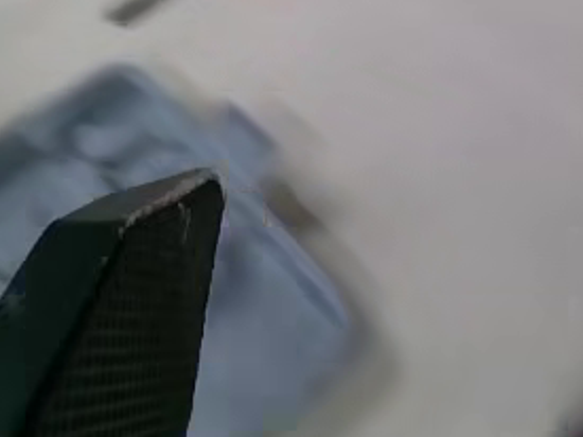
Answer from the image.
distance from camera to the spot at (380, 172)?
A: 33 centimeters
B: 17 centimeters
A
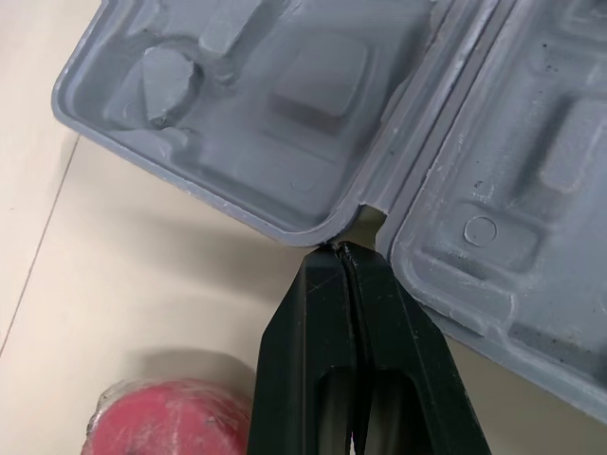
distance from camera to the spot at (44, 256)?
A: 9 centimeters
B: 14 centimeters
B
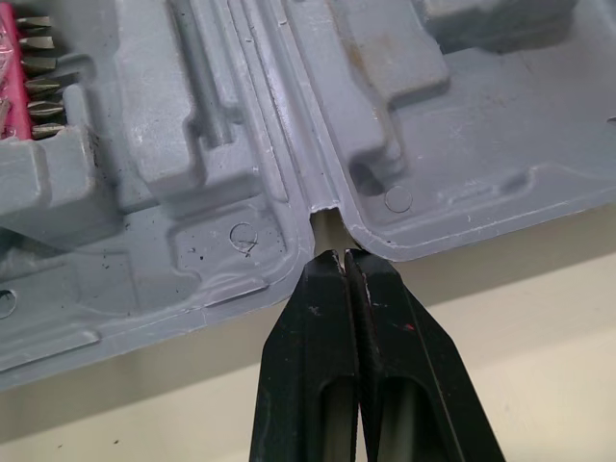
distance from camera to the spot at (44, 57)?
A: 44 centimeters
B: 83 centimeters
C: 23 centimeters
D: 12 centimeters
D
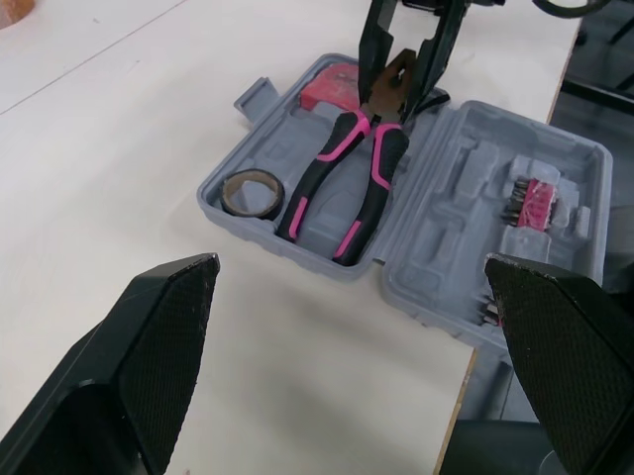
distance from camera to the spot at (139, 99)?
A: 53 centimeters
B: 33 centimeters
B
